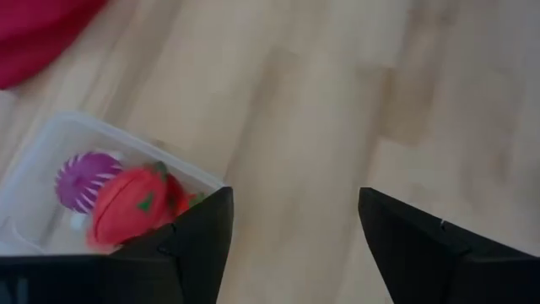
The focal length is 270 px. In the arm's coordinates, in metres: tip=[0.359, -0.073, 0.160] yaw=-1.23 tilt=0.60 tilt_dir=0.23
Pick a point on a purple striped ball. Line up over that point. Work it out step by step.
Purple striped ball: at (90, 168)
Going straight down, the gripper lands at: (270, 214)
Offset right in the picture ≈ -0.156 m
Offset up in the picture ≈ 0.037 m
Picture right, in the arm's axes = (cos(yaw), sin(yaw)) = (cos(-1.23), sin(-1.23)) = (0.334, -0.942)
Picture up, in the arm's axes = (-sin(yaw), cos(yaw)) = (0.942, 0.334)
Move = offset right × picture right + offset up × picture up = -0.156 × (0.334, -0.942) + 0.037 × (0.942, 0.334) = (-0.017, 0.159) m
Goal = tip + move = (0.359, -0.073) + (-0.017, 0.159) = (0.342, 0.086) m
Distance to move = √((-0.017)² + 0.159²) = 0.160 m
Lined up already (within 0.02 m)? 0.160 ≥ 0.02, so no
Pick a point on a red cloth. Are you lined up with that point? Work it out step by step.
Red cloth: at (42, 24)
Going straight down, the gripper lands at: (270, 214)
Offset right in the picture ≈ -0.220 m
Offset up in the picture ≈ 0.176 m
Picture right, in the arm's axes = (cos(yaw), sin(yaw)) = (cos(-1.23), sin(-1.23)) = (0.334, -0.942)
Picture up, in the arm's axes = (-sin(yaw), cos(yaw)) = (0.942, 0.334)
Move = offset right × picture right + offset up × picture up = -0.220 × (0.334, -0.942) + 0.176 × (0.942, 0.334) = (0.092, 0.266) m
Goal = tip + move = (0.359, -0.073) + (0.092, 0.266) = (0.451, 0.193) m
Distance to move = √(0.092² + 0.266²) = 0.281 m
Lined up (within 0.02 m)? 0.281 ≥ 0.02, so no
